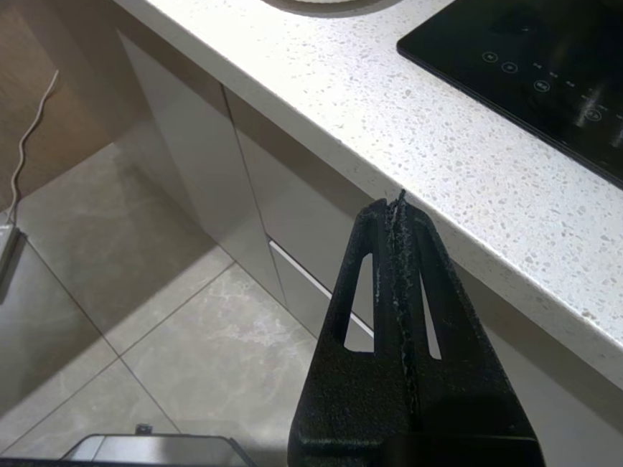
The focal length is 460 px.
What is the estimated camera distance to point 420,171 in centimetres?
32.6

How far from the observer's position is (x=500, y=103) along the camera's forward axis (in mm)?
345

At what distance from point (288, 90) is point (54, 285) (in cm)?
110.5

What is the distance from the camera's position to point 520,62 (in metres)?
0.365

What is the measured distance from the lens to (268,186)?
60.7 centimetres

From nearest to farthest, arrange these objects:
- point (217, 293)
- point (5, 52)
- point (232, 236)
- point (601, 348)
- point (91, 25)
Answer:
point (601, 348) < point (91, 25) < point (232, 236) < point (217, 293) < point (5, 52)

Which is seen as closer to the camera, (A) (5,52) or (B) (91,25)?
(B) (91,25)

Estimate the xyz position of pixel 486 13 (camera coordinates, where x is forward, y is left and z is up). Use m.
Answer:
(0.397, -0.154, 0.193)

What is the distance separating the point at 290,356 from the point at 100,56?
0.726 meters

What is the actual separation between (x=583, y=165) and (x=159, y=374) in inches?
40.60

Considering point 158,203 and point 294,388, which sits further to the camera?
point 158,203

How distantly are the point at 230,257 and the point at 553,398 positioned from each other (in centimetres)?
96.9

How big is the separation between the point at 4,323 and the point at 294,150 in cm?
107.6

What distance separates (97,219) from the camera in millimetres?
1335

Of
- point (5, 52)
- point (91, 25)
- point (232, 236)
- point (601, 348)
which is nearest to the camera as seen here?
point (601, 348)

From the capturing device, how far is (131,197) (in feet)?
4.500

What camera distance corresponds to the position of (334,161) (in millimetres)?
371

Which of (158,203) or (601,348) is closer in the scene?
(601,348)

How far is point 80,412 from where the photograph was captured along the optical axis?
1073 mm

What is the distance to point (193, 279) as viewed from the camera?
1226 mm

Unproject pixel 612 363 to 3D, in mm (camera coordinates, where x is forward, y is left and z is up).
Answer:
(272, -188, -81)

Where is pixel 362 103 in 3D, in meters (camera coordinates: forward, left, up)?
(0.361, -0.040, 0.101)

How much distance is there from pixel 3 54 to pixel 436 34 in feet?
5.137
